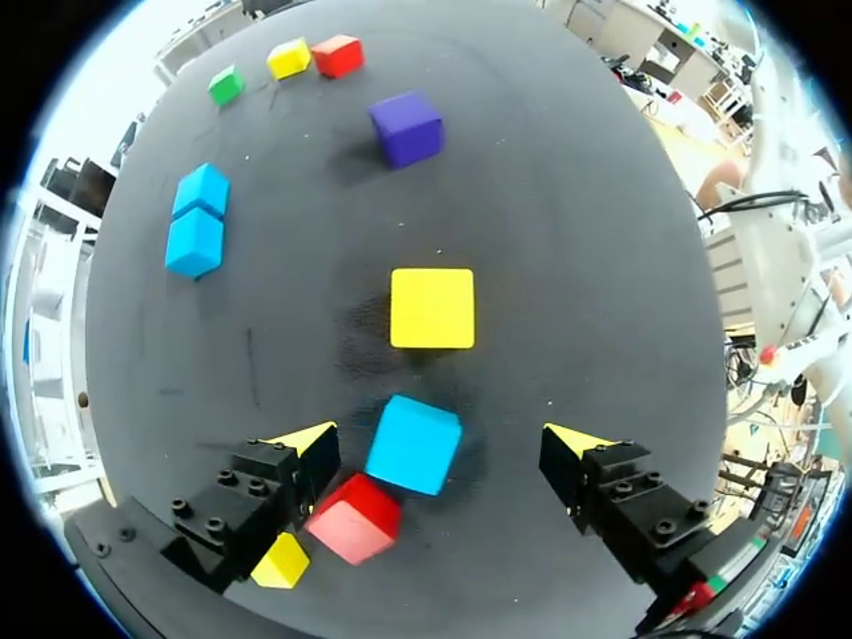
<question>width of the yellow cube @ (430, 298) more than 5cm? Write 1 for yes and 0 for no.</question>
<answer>0</answer>
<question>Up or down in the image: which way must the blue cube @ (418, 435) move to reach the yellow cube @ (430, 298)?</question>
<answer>Up</answer>
